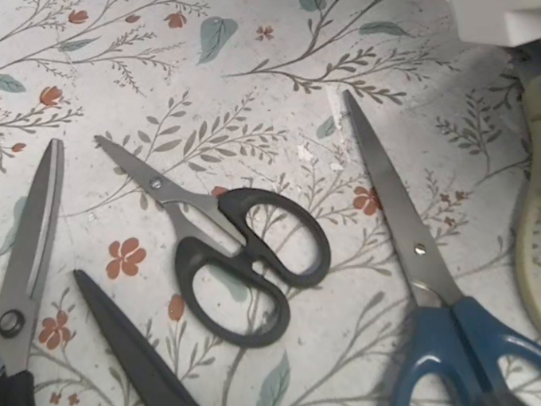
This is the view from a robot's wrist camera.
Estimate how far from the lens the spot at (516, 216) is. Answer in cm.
Looks like 23.4 cm.
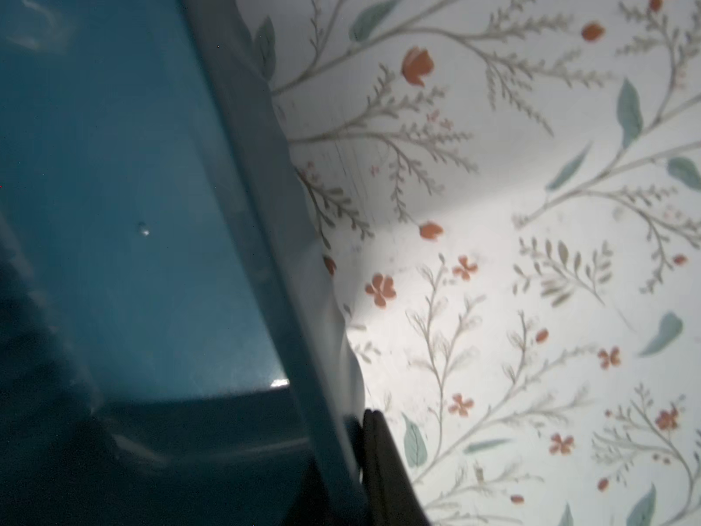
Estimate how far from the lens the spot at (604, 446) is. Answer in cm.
Looks like 16.9 cm.
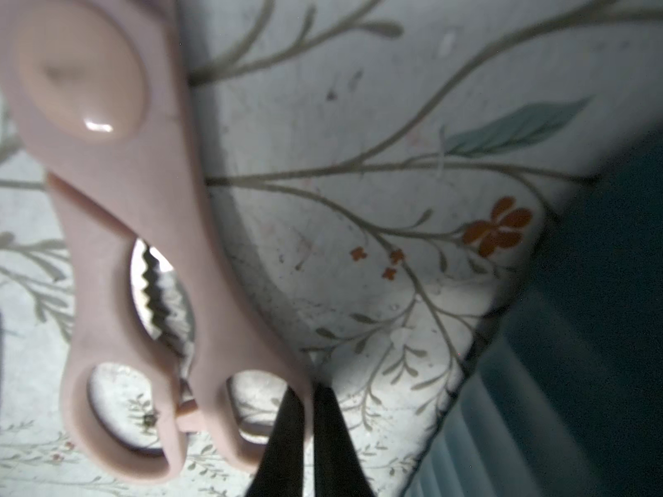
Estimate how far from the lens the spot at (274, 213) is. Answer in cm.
Looks like 6.2 cm.
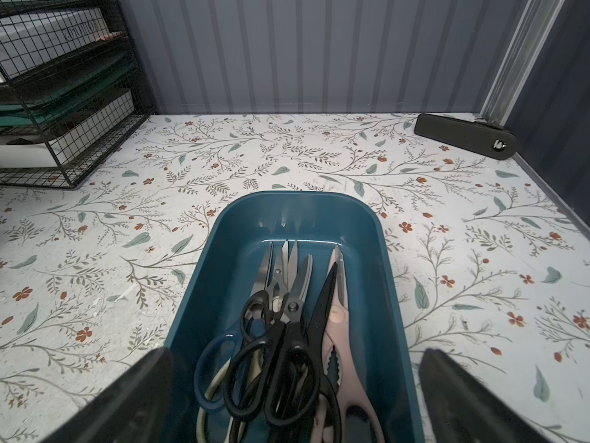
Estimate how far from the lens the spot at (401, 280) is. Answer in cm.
Looks like 28.9 cm.
